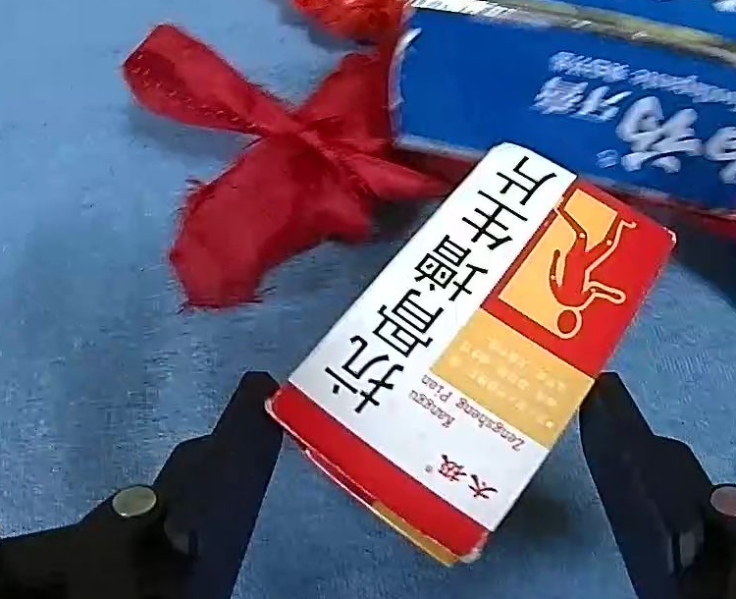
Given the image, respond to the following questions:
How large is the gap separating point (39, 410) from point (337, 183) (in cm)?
11.6

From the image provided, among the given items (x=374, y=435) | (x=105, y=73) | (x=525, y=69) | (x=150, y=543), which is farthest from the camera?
(x=105, y=73)

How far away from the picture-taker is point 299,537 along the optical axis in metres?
0.145

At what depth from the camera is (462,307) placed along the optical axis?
0.360 feet

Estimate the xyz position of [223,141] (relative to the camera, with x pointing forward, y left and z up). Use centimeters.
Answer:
(21.1, 5.4, 5.6)

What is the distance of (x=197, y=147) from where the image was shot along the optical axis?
0.211 meters

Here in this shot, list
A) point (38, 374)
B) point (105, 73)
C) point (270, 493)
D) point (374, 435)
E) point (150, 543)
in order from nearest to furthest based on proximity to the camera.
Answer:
1. point (150, 543)
2. point (374, 435)
3. point (270, 493)
4. point (38, 374)
5. point (105, 73)

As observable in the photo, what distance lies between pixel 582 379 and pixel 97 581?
0.279 feet

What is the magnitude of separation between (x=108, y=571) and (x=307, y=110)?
0.140 meters

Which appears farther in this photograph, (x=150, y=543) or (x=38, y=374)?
(x=38, y=374)

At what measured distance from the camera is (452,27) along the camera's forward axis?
132 millimetres

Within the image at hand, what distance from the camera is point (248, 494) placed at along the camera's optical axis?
0.098m

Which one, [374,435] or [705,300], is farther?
[705,300]

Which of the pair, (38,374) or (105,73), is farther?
(105,73)

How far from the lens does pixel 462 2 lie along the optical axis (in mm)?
131

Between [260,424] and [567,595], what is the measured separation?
8.8 cm

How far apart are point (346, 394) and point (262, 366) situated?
2.64 inches

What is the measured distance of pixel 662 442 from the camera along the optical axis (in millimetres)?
89

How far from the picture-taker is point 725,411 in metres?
0.147

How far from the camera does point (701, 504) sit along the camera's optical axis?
0.074 meters

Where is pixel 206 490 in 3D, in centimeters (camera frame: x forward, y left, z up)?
(8.6, 2.4, -2.9)

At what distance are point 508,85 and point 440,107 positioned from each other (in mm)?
18

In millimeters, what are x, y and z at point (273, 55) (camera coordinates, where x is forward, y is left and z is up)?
(234, 41, 100)
